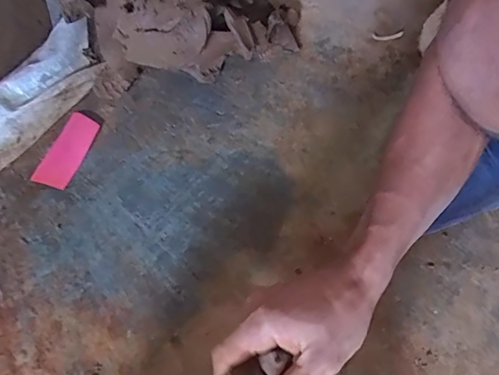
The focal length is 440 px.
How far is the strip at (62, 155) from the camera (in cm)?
57.1
